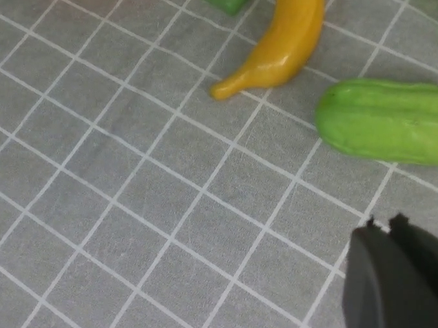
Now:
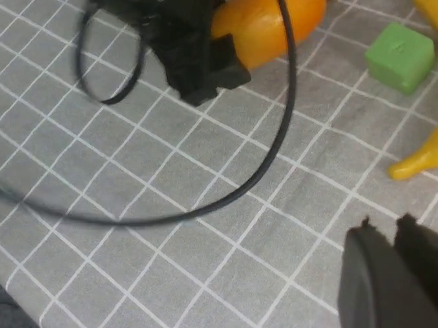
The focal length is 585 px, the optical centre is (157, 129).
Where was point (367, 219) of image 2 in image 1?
[188, 138]
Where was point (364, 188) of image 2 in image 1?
[187, 108]
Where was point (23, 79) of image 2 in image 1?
out of view
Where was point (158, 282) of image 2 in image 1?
out of view
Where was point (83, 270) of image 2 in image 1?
out of view
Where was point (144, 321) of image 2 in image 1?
out of view
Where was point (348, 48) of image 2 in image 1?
out of view
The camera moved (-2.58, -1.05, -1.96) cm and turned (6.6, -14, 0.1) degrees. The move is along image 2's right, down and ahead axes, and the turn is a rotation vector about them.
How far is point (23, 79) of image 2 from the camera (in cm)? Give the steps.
In image 1: out of view, so can't triangulate
Depth by eye ≈ 61.6 cm
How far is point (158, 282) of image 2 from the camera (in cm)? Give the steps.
In image 1: out of view, so can't triangulate
Depth by eye ≈ 44.3 cm
